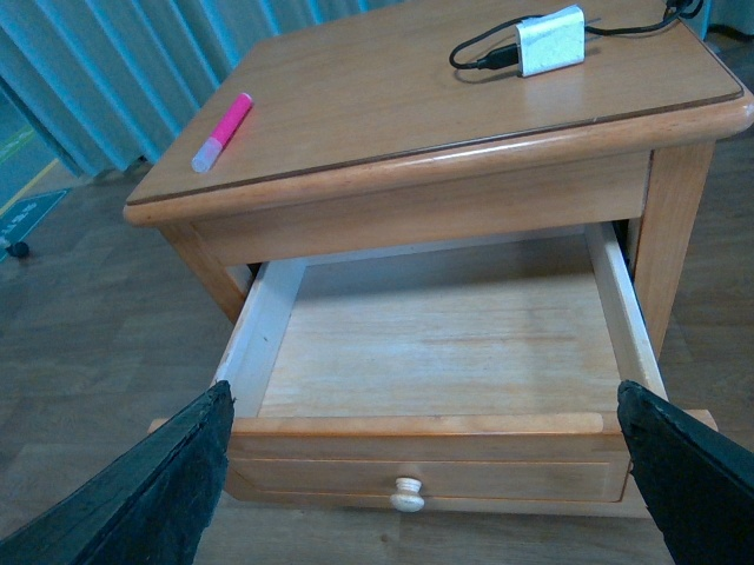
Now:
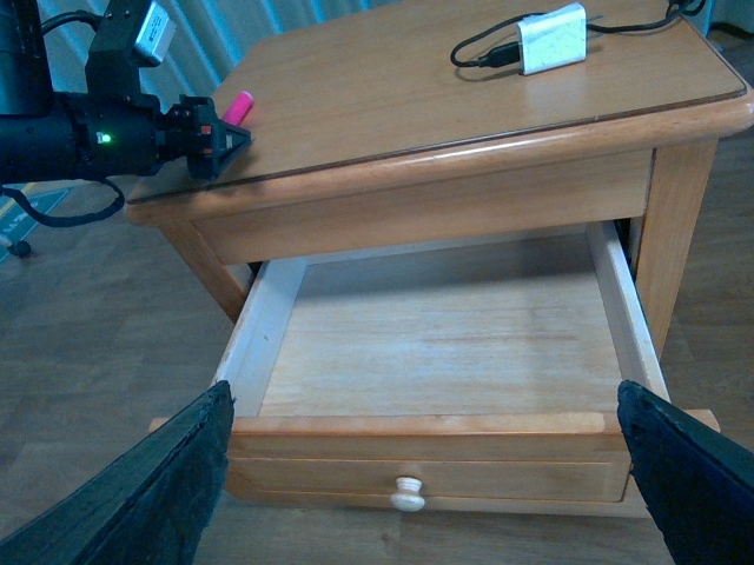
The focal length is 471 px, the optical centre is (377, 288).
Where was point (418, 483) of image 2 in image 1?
[418, 483]
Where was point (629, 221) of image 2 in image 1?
[627, 223]
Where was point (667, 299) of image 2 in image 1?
[665, 300]
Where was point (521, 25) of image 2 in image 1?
[519, 27]
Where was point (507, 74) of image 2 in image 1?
[505, 76]
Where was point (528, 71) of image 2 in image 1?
[526, 73]
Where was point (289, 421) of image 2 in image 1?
[289, 422]
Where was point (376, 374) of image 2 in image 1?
[375, 375]
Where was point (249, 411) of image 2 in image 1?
[248, 412]
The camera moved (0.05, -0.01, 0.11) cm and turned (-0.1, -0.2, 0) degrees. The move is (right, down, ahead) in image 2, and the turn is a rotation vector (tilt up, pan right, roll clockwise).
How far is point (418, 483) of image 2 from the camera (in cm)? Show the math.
In image 1: (418, 483)
Lens distortion: small
Corrected for the turn = (418, 483) rotated by (0.1, 0.2, 0) degrees = (420, 482)
Disparity in x = 420 − 418 = 2 px, too small to triangulate
Estimated depth ≈ 33.8 cm
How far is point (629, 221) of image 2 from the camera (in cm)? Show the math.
In image 1: (627, 223)
Lens distortion: small
Corrected for the turn = (627, 223) rotated by (0.1, 0.2, 0) degrees = (629, 222)
Disparity in y = 222 − 221 = 1 px, too small to triangulate
Estimated depth ≈ 38.8 cm
